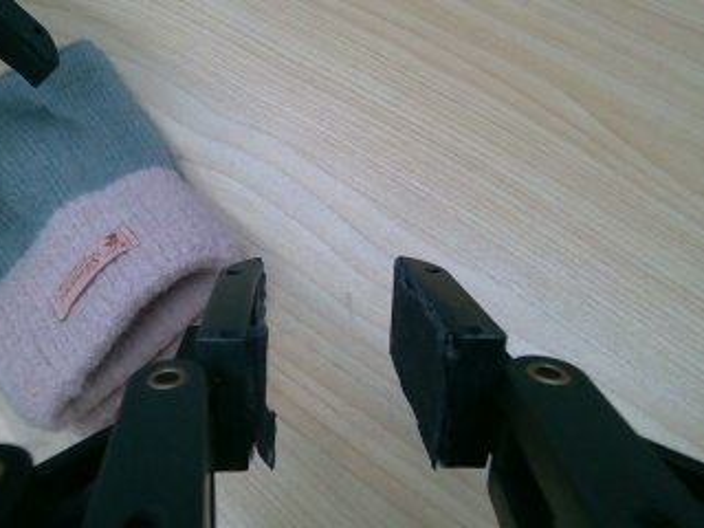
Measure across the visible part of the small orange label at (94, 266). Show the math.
Real size: about 3.1 cm
Opposite edges: (54, 307), (130, 231)
Apparent size = sqrt((130 - 54)^2 + (307 - 231)^2) = 107 px
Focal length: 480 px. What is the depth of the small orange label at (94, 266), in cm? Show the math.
Depth = focal length * real size / apparent size = 480 * 3.1 / 107 = 13.9 cm
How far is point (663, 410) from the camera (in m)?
0.156
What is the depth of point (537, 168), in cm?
19.3
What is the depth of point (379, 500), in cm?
14.8
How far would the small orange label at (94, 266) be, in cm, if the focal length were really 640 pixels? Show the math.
Depth = focal length * real size / apparent size = 640 * 3.1 / 107 = 18.5 cm
